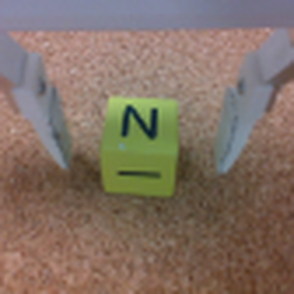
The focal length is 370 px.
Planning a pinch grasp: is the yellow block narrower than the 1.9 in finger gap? yes
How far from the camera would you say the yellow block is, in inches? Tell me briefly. I'd say 6.2 in.
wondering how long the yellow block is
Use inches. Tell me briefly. That's around 1.8 in.
